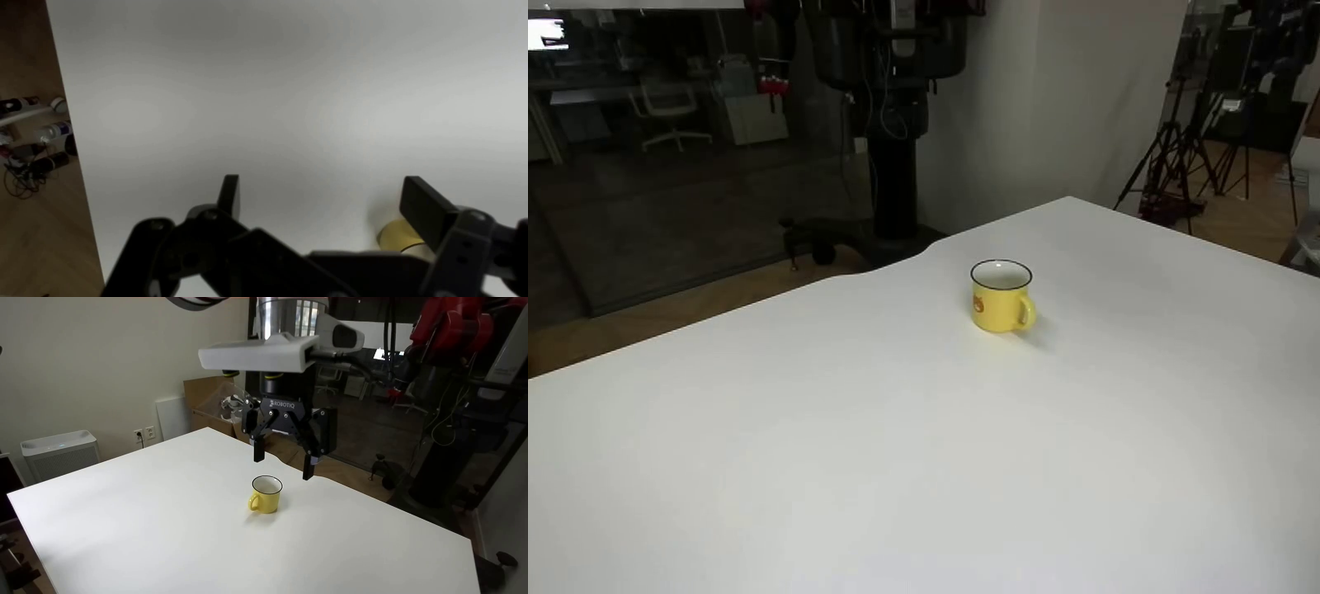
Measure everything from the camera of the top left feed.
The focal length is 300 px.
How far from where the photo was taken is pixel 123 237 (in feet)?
1.903

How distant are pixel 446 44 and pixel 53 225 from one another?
223.3 centimetres

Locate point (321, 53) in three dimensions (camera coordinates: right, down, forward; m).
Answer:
(0.082, -0.140, 0.443)

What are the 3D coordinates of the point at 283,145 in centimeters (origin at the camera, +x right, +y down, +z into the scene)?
(2.9, -0.7, 48.9)

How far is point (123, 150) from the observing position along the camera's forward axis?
52.8 cm

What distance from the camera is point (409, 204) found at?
0.496ft

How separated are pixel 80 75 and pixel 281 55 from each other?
332mm

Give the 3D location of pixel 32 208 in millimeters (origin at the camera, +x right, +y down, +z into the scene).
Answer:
(-1434, 359, 1869)

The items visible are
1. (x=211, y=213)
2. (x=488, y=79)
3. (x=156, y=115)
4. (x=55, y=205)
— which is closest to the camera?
(x=211, y=213)

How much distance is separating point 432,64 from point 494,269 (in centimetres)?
38.5

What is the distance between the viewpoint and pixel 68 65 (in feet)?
1.634

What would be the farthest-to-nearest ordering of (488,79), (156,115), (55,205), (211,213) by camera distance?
(55,205), (156,115), (488,79), (211,213)

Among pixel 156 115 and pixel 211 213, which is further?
pixel 156 115

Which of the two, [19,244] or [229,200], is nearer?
[229,200]

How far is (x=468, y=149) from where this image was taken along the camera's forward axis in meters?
0.454

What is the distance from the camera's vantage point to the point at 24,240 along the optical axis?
76.68 inches

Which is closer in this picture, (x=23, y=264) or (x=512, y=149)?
(x=512, y=149)

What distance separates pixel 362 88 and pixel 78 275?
87.78 inches

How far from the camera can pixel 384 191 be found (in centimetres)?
48.9

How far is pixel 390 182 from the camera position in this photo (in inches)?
19.03

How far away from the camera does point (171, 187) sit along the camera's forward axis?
0.535 meters

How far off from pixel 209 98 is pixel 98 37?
199mm

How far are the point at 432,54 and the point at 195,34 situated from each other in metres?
0.344
